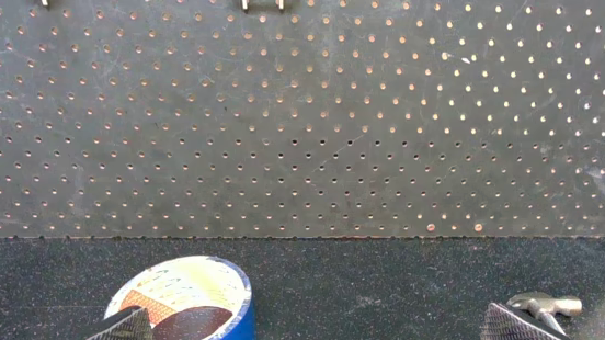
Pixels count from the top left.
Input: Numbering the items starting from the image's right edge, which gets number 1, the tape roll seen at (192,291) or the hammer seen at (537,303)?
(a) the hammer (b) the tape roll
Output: a
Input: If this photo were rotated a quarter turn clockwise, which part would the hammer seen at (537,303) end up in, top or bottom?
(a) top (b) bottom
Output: b
